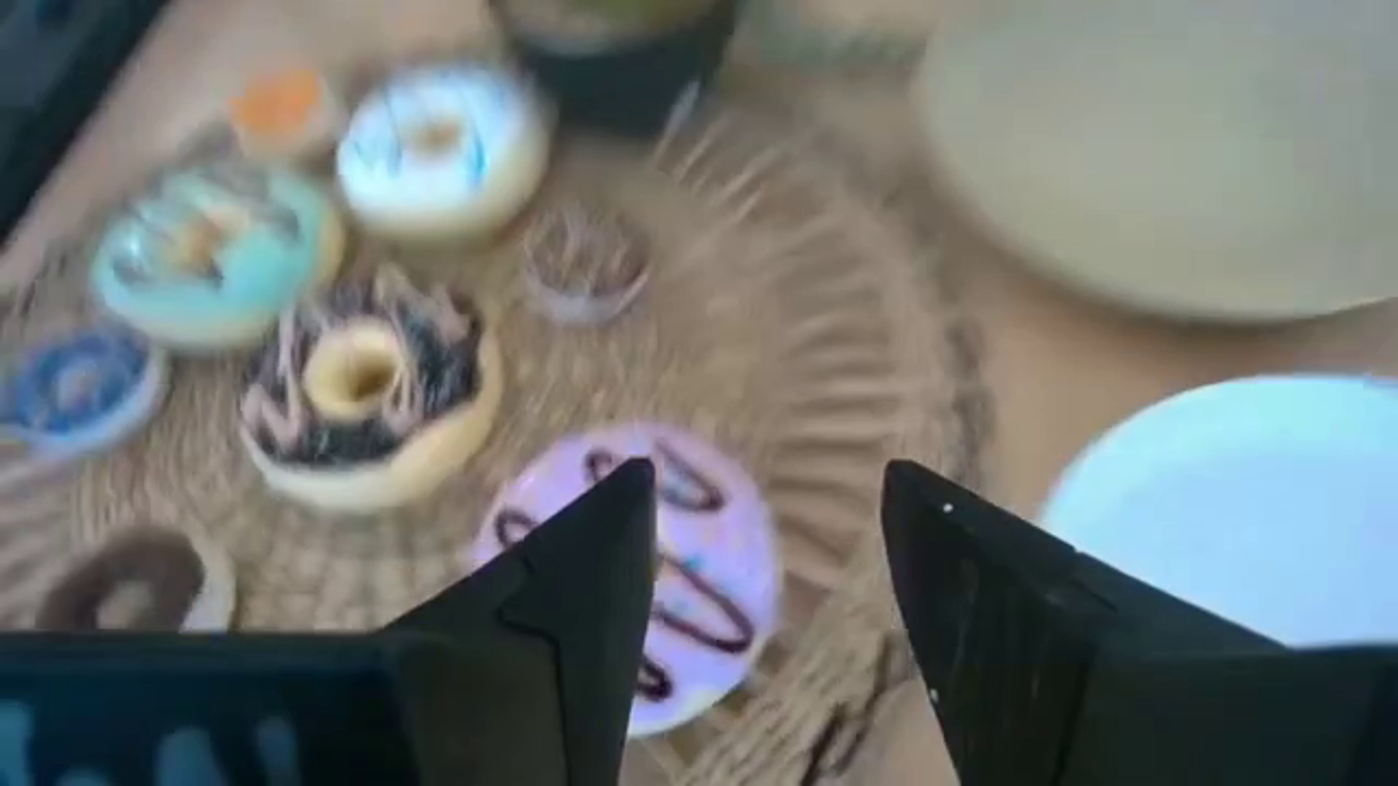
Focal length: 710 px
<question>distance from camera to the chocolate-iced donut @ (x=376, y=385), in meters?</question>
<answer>About 0.217 m.</answer>
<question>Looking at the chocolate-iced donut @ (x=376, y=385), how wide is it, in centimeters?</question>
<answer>About 7.6 cm.</answer>
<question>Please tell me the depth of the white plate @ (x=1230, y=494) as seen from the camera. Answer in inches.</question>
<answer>About 7.8 in.</answer>
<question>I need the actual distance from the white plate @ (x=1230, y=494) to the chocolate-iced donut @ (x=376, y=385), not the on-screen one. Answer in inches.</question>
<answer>About 9.9 in.</answer>
